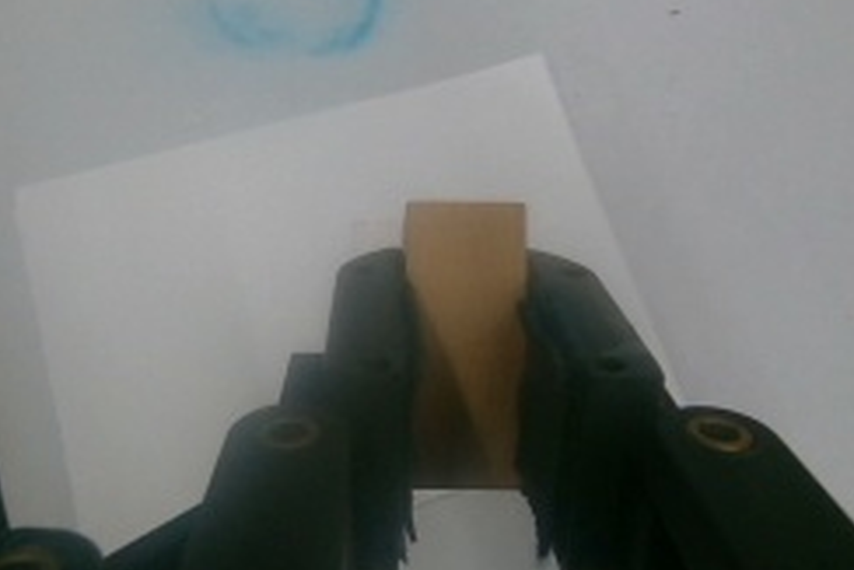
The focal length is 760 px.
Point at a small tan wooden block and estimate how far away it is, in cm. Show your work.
Pixel: (477, 372)
Edge pixels: (465, 204), (465, 487)
Size in pixels = 487 − 204 = 283 px
Actual size ≈ 3.6 cm
Depth = focal length × actual size / size in pixels = 760 × 3.6 / 283 = 9.7 cm
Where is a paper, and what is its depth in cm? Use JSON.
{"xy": [190, 243], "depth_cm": 19.1}
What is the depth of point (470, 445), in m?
0.097
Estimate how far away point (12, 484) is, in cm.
17.1
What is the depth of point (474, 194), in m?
0.202
